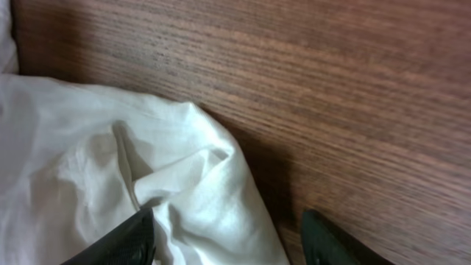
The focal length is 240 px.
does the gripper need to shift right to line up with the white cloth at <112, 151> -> no
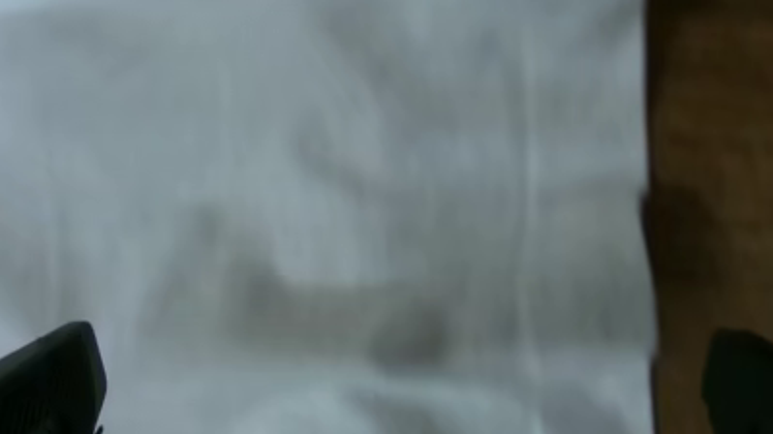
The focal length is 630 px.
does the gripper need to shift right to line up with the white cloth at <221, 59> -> no
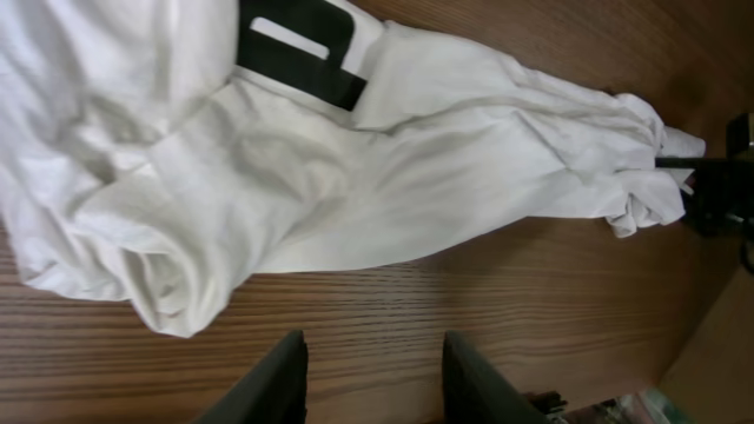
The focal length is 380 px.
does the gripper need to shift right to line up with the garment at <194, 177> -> no
